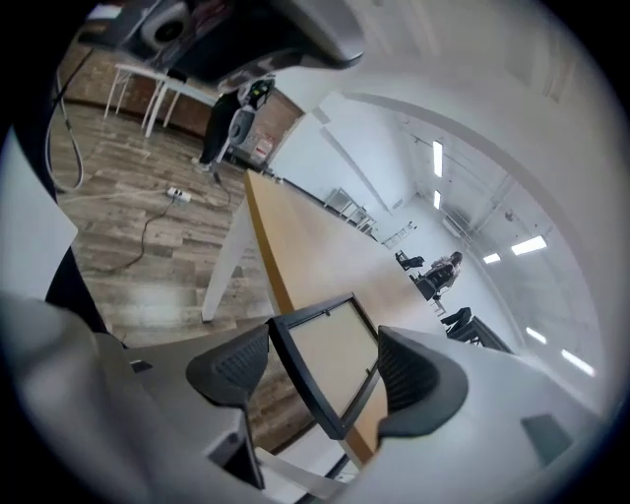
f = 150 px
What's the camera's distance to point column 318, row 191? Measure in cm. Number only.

397.2

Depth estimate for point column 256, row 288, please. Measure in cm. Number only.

95.1

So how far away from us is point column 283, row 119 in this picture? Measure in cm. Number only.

200.7

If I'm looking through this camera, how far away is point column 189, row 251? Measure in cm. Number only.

75.1

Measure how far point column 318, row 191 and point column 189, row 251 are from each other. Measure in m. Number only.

3.735

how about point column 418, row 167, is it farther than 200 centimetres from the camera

Yes

